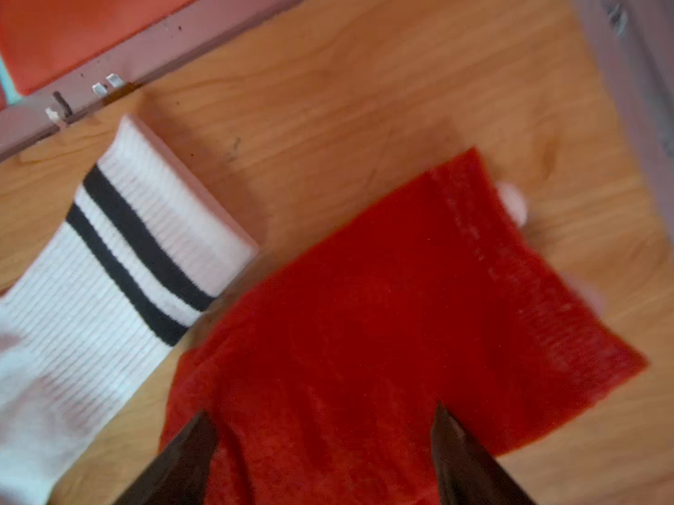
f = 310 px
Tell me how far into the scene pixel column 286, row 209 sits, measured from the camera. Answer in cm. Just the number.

12.0

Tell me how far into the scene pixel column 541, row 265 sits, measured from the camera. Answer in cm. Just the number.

9.2

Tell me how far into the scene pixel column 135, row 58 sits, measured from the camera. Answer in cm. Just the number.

13.3

